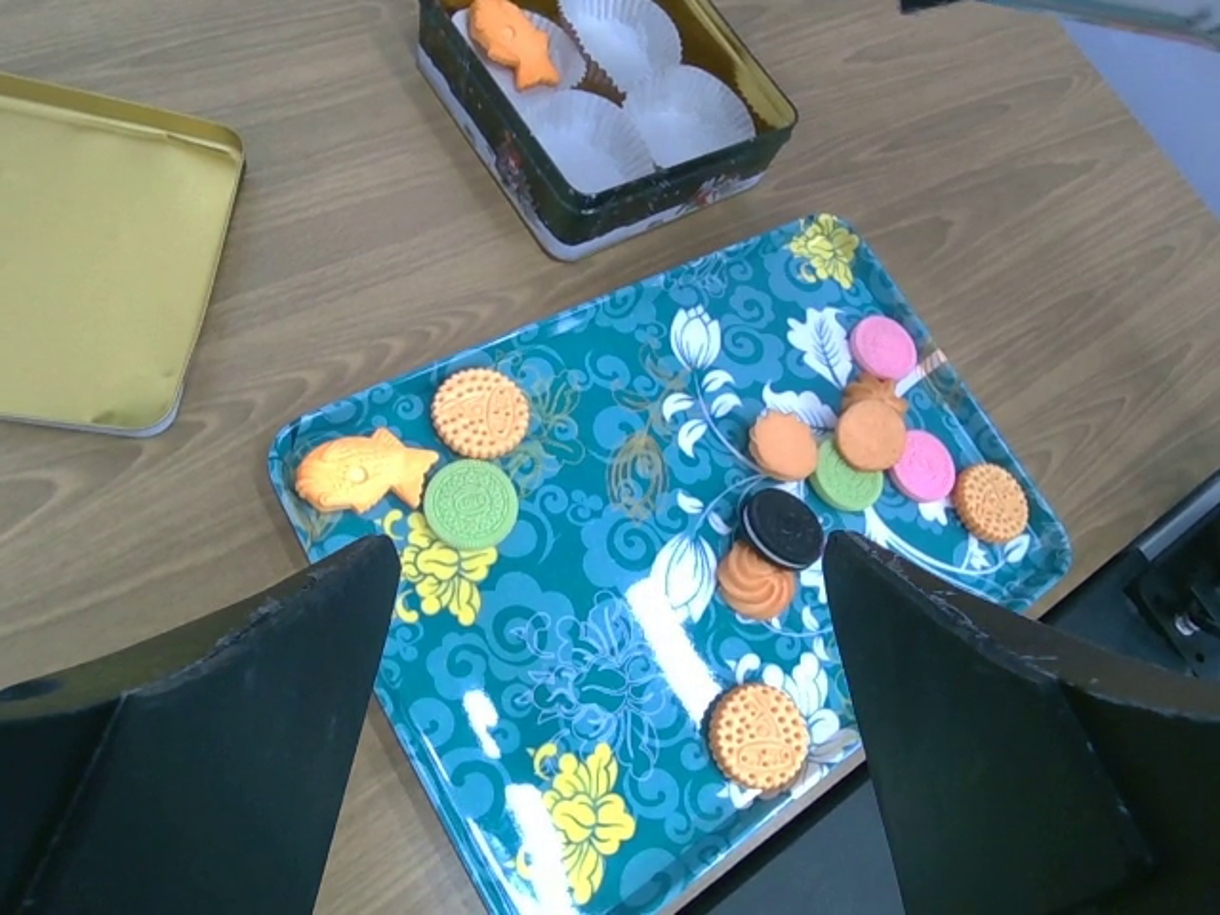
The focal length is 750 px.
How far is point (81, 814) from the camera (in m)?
0.06
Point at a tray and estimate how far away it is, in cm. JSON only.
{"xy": [610, 647], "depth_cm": 35.0}
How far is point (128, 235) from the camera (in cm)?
35.8
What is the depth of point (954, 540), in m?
0.42
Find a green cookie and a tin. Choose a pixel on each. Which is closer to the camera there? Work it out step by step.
Green cookie: at (471, 502), depth ≈ 34.8 cm
Tin: at (610, 225), depth ≈ 40.7 cm
Depths: 34.8 < 40.7
Closer to the camera: green cookie
